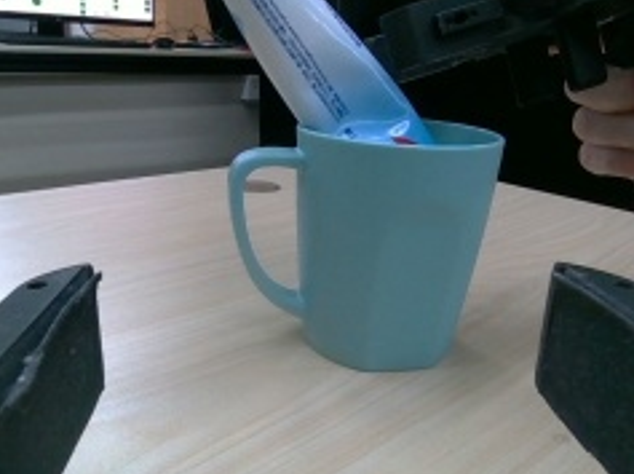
Determine the physical width of the mug seen at (394, 199). Answer in cm.

10.9

Quick one: depth of the tube seen at (343, 95)? Answer in cm.

24.5

Depth estimate for the mug seen at (394, 199), please. Answer in cm.

22.6

